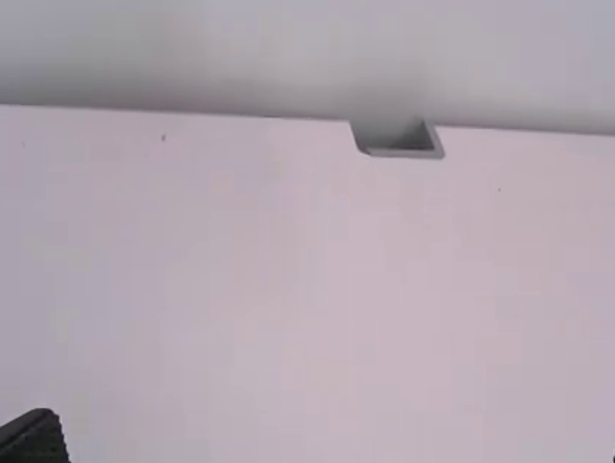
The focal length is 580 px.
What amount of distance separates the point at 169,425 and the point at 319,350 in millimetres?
80

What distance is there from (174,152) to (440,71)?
19.4 centimetres

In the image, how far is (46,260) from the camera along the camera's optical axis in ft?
0.928

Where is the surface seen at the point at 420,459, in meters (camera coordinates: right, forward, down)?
(0.054, 0.276, 0.110)

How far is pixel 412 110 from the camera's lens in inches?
16.92

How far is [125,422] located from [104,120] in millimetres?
175

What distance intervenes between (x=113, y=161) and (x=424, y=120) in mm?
222

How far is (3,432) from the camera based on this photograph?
0.083 m

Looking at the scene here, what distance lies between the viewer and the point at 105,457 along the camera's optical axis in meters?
0.242

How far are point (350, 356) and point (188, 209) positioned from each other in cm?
11.8

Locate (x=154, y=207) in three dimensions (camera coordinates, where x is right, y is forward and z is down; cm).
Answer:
(-8.2, 31.6, -1.3)

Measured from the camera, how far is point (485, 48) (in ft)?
1.288

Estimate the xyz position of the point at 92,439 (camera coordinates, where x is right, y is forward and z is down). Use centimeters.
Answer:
(-8.9, 24.4, 8.6)

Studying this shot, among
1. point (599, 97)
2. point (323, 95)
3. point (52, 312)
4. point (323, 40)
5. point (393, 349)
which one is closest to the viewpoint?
point (52, 312)

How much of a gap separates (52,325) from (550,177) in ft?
1.134

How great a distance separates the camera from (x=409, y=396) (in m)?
0.293

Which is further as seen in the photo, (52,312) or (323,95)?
(323,95)

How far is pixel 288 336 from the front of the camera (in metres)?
0.294

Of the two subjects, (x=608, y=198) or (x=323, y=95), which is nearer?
(x=323, y=95)

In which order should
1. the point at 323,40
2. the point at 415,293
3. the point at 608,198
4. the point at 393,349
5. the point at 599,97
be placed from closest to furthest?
the point at 393,349
the point at 415,293
the point at 323,40
the point at 608,198
the point at 599,97

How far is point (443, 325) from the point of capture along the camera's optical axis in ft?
1.060

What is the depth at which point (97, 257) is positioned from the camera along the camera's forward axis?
0.291 metres

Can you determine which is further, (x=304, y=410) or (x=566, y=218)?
(x=566, y=218)
